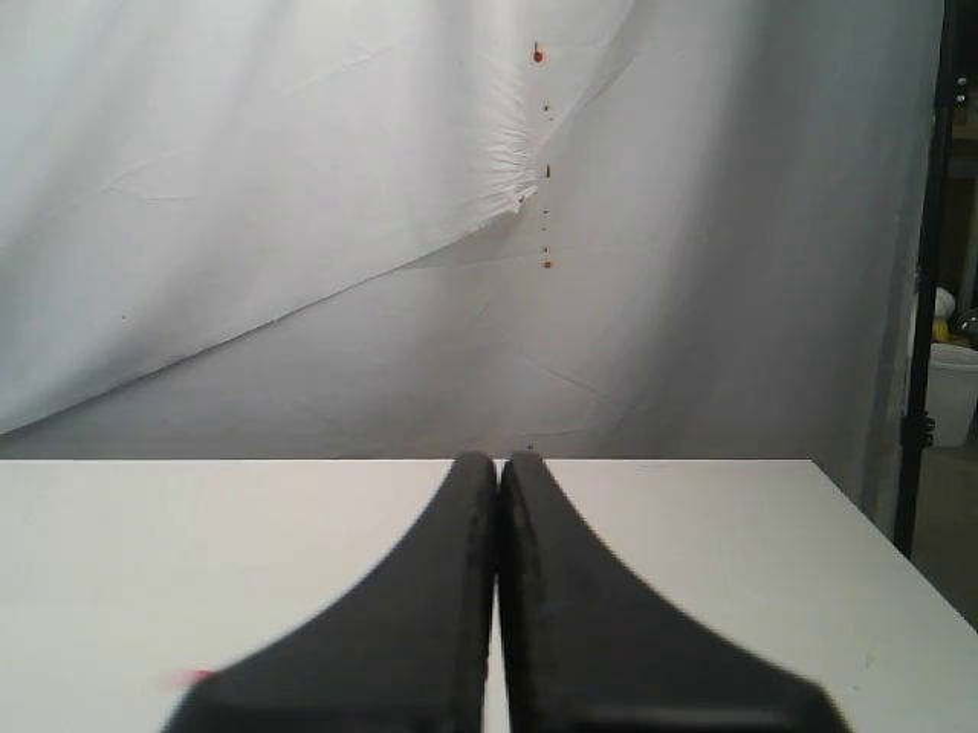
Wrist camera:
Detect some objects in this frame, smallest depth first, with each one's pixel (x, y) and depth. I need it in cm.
- white plastic sheet: [179, 179]; 88.4 cm
- white plastic sheet: [700, 237]; 93.3 cm
- black metal pole: [914, 431]; 95.5 cm
- white plastic bucket: [952, 390]; 137.1 cm

